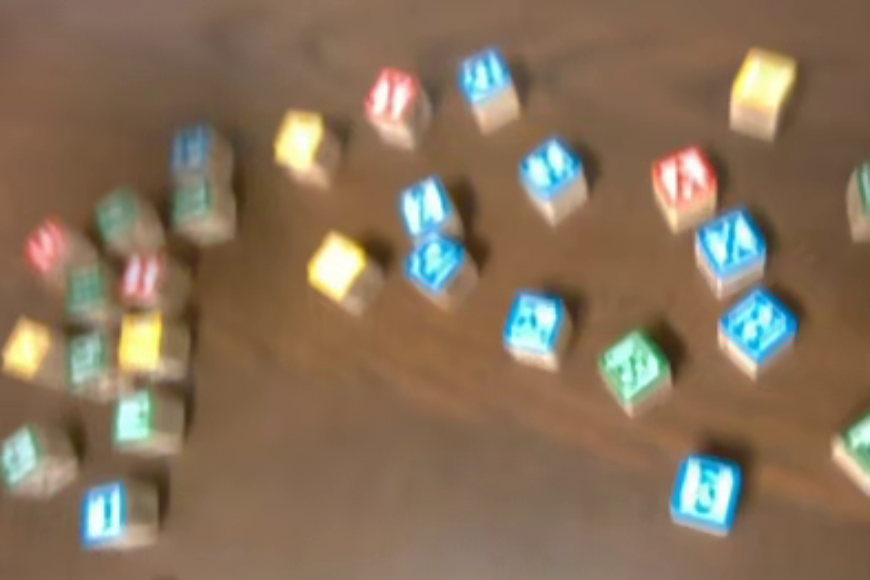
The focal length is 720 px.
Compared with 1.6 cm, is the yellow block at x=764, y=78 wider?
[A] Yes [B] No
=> [A] Yes
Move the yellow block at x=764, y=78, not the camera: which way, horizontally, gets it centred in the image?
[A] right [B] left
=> [B] left
